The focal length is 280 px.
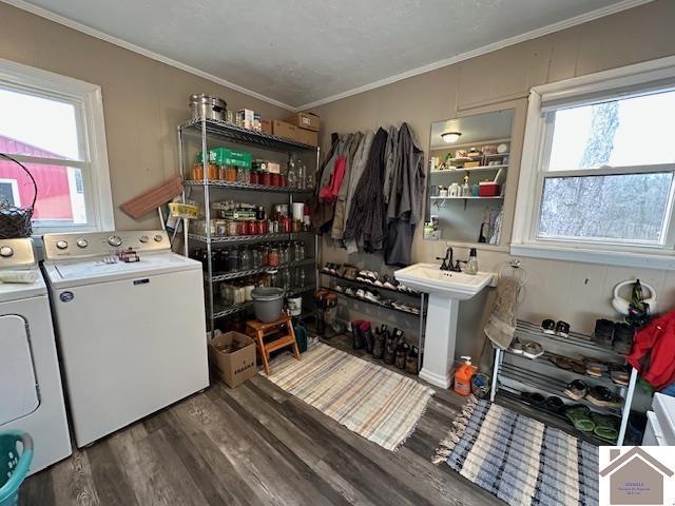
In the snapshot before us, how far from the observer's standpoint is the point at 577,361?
1.81 m

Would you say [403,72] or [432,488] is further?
[403,72]

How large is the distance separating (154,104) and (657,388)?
3.74 meters

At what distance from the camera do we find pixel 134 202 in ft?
6.95

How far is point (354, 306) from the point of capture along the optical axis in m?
3.01

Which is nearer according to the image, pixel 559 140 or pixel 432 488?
pixel 432 488

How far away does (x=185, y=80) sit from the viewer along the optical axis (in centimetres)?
229

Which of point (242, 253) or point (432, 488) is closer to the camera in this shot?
point (432, 488)

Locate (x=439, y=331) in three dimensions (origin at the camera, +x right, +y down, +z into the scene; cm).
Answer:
(78, 60, 212)

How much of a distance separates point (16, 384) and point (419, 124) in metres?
2.97

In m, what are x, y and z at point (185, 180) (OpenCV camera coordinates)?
(-1.30, -0.62, 2.35)

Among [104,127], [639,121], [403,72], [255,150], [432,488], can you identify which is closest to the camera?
[432,488]

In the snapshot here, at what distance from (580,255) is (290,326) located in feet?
7.15

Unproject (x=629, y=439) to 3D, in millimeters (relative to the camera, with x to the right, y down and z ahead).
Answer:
(1698, 1084, 1604)

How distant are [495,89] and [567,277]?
4.65ft

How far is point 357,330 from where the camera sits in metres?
2.65

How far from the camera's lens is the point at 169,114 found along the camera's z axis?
2.25 meters

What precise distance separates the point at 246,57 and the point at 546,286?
2.79 m

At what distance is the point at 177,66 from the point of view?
223 cm

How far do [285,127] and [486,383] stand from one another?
9.02ft

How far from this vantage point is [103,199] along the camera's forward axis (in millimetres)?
2008

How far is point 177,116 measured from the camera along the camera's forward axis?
229 cm

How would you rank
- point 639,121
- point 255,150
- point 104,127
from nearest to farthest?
point 639,121, point 104,127, point 255,150
